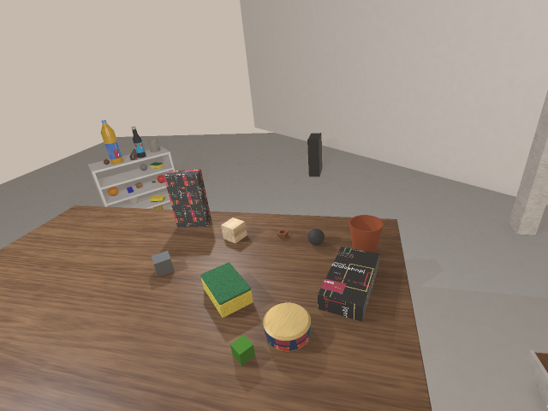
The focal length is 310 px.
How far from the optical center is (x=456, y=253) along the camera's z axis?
6.812 feet

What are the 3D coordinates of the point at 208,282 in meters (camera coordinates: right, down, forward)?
(-0.137, 0.160, 0.651)

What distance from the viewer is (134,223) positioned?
3.285ft

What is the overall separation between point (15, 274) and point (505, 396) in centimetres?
177.3

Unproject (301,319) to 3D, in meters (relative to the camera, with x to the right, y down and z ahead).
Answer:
(0.049, 0.201, 0.547)

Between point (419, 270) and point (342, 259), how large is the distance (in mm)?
1531

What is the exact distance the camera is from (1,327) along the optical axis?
64.5cm

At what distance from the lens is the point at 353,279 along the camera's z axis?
0.62 metres

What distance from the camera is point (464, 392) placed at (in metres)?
1.29

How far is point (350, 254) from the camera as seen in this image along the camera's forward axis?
0.69 m

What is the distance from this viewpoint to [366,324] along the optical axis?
567 mm

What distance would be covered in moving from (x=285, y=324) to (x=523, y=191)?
234.4 cm

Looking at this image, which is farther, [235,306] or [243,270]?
[243,270]

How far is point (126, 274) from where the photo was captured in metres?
0.77

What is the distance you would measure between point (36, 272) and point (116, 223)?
25.5 cm

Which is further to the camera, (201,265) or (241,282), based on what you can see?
(201,265)
